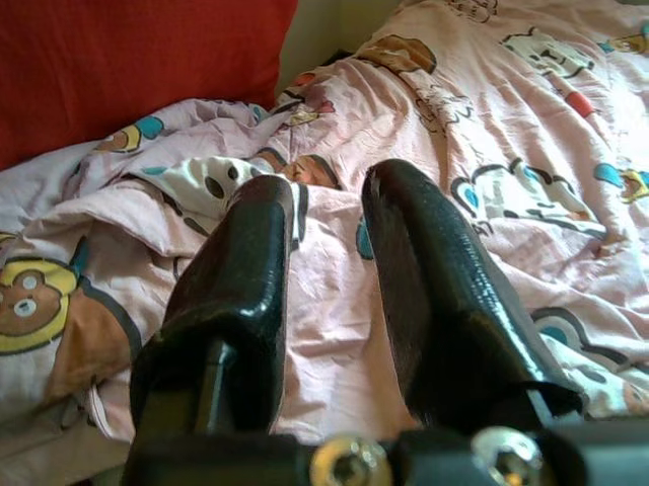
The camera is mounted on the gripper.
Operator: Judging by depth only, is the spot at pixel x=579, y=69 nearer to the viewer than the spot at pixel x=33, y=153?
Robot: no
Operator: between the spot at pixel x=524, y=23 and the spot at pixel x=168, y=393 which is further from camera
Robot: the spot at pixel x=524, y=23
Operator: checking depth order, the spot at pixel x=248, y=470 or the spot at pixel x=273, y=416 nearer the camera?
Robot: the spot at pixel x=248, y=470
Operator: Give an estimate of the distance between the spot at pixel x=579, y=69 and the spot at pixel x=319, y=265.
Robot: around 768 mm
Operator: From the camera, how far is the spot at pixel x=319, y=265?
Robot: around 394 mm
Operator: How much is the distance from the spot at pixel x=524, y=23 to the spot at pixel x=168, y=393?
Robot: around 1143 mm
Operator: Give an estimate of the distance between the spot at pixel x=248, y=470 and the spot at pixel x=33, y=153.
Robot: around 540 mm
